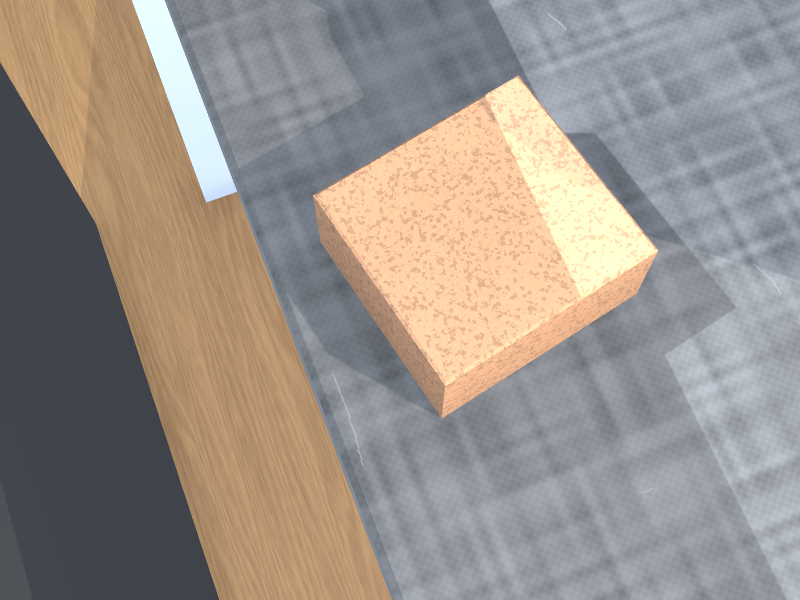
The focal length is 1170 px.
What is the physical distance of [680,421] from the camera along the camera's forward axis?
30.7 cm

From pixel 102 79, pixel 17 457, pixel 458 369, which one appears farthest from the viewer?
pixel 102 79

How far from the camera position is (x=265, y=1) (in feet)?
1.163

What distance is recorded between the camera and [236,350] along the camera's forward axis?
122.9 cm

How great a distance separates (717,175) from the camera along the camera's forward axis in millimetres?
333

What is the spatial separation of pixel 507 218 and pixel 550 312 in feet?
0.088

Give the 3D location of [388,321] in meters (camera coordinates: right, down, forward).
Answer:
(-0.003, 0.005, 0.299)

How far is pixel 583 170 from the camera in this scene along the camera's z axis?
0.979 feet

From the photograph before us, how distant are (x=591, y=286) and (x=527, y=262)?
17mm

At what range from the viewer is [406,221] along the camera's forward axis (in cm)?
29.4

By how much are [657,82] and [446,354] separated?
0.118m

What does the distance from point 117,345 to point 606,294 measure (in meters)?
0.834

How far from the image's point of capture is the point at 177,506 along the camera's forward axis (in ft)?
3.534

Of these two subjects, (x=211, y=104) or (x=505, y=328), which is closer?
(x=505, y=328)

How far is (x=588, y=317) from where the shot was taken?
0.309 m

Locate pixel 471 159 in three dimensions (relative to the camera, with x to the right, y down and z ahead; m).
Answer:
(0.018, -0.036, 0.300)

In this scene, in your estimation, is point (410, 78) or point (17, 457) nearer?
point (410, 78)
